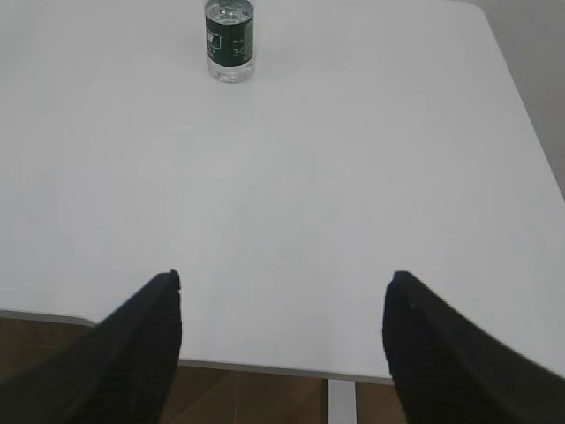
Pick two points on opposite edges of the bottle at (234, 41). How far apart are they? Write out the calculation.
Actual size: about 5.3 cm
Endpoints: (207, 41), (252, 41)
Size in the image = 252 - 207 = 45 px
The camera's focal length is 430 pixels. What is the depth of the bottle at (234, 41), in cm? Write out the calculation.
Distance = focal length * actual size / size in the image = 430 * 5.3 / 45 = 50.6 cm
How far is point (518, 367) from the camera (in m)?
0.073
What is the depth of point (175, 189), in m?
0.426
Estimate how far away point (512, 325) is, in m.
0.366
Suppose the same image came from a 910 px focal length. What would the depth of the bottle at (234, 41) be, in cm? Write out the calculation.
Distance = focal length * actual size / size in the image = 910 * 5.3 / 45 = 107.2 cm
